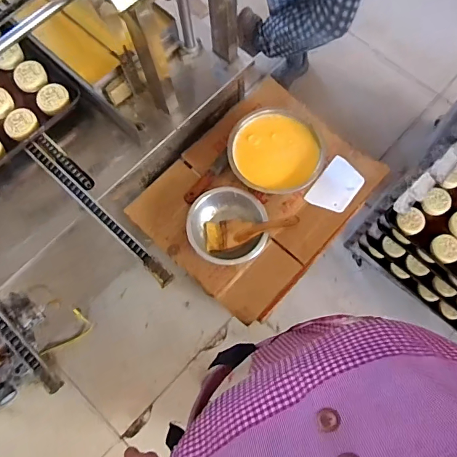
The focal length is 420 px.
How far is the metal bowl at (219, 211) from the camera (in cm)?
98.0
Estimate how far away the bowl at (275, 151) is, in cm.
102.9
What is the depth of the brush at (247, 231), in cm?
97.5
